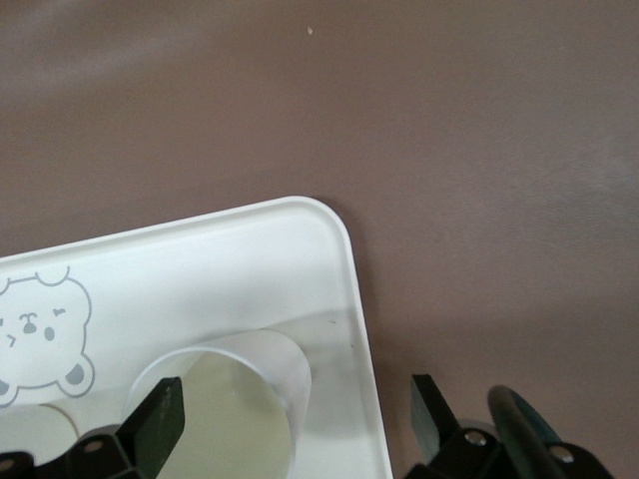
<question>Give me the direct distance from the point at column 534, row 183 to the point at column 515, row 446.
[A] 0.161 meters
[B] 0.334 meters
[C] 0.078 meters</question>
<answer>[A]</answer>
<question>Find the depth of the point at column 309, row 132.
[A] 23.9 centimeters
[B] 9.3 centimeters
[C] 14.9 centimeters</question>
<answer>[A]</answer>
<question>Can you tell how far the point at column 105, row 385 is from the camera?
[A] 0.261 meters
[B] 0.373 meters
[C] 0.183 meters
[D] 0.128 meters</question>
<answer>[A]</answer>
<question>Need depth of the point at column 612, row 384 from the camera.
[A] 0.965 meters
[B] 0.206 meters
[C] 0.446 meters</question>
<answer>[B]</answer>
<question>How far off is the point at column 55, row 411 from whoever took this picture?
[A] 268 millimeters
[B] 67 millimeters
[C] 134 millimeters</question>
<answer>[A]</answer>
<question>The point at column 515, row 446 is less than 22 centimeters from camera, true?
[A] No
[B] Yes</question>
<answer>[B]</answer>
